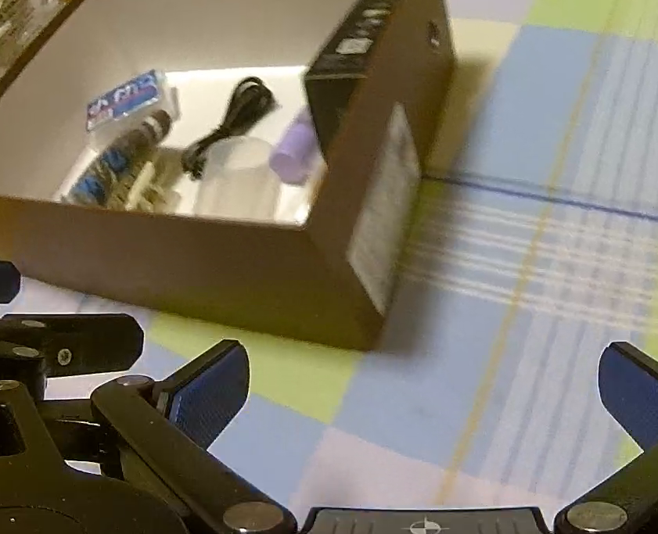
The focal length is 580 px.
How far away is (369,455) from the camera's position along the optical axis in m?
0.290

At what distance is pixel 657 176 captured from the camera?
320mm

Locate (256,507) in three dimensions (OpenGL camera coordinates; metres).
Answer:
(-0.009, -0.028, -0.065)

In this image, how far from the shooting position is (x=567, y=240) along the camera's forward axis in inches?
12.58

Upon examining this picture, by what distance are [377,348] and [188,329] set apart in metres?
0.125

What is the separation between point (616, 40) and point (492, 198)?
0.183m

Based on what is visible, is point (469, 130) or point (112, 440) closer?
point (112, 440)

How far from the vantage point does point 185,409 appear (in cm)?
10.5

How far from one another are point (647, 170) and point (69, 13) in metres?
0.494

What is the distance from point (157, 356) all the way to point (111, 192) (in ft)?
0.393

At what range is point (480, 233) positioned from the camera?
13.47 inches

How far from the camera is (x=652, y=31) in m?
0.385

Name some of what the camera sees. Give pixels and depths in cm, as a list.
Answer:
- brown box (168, 262): 30.3 cm

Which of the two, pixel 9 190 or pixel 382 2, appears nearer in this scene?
pixel 382 2

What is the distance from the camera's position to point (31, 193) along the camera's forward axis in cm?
46.8

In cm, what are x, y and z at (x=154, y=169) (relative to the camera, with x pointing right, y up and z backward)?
(-13.3, 7.1, -42.7)

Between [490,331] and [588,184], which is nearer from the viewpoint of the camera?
[490,331]

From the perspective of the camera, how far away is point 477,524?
0.193 feet
